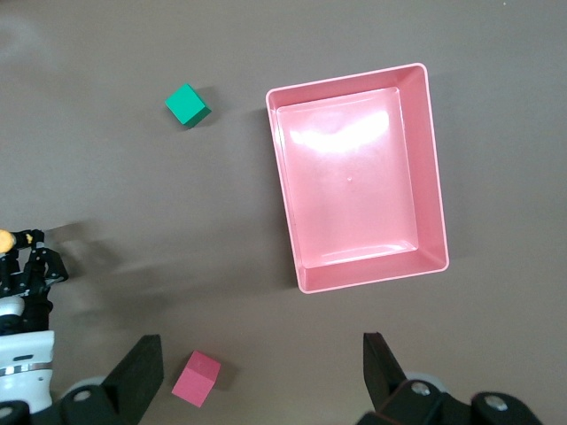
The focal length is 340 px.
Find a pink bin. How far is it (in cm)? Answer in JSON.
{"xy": [353, 135], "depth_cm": 60.8}
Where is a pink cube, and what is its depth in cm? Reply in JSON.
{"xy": [193, 385], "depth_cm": 61.9}
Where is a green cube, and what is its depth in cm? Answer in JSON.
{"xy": [188, 106], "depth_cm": 56.3}
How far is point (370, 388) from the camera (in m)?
0.135
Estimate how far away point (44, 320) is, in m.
0.485
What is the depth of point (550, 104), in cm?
59.3
